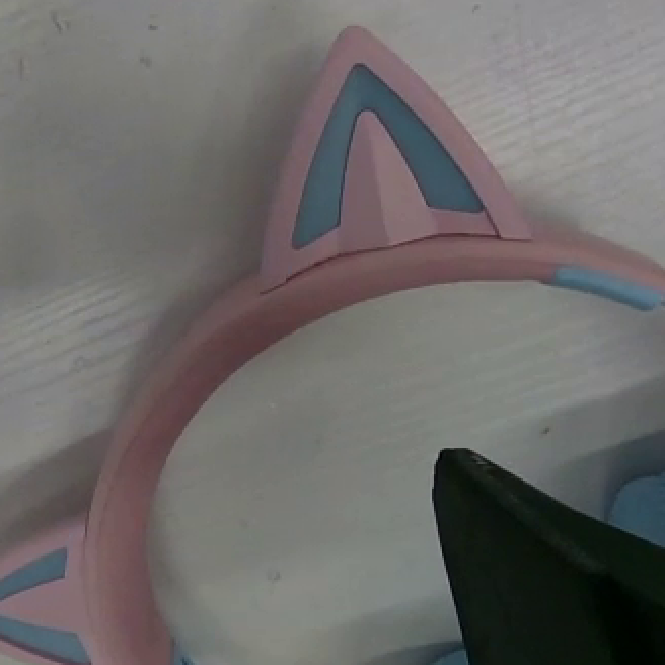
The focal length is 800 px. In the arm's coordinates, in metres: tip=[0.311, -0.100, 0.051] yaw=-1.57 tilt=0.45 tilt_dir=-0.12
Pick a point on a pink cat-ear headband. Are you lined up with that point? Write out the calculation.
Pink cat-ear headband: at (390, 203)
Going straight down, the gripper lands at: (203, 397)
Offset right in the image ~ 0.037 m
Offset up in the image ~ 0.044 m
Image right, in the arm's axes = (cos(yaw), sin(yaw)) = (cos(-1.57), sin(-1.57)) = (0.001, -1.000)
Image up, in the arm's axes = (-sin(yaw), cos(yaw)) = (1.000, 0.001)
Move = offset right * image right + offset up * image up = 0.037 * (0.001, -1.000) + 0.044 * (1.000, 0.001) = (0.044, -0.037) m
Goal = tip + move = (0.311, -0.100) + (0.044, -0.037) = (0.355, -0.137) m
Length of the move = sqrt(0.044**2 + (-0.037)**2) = 0.057 m
Lined up (within 0.02 m)? 0.057 >= 0.02, so no
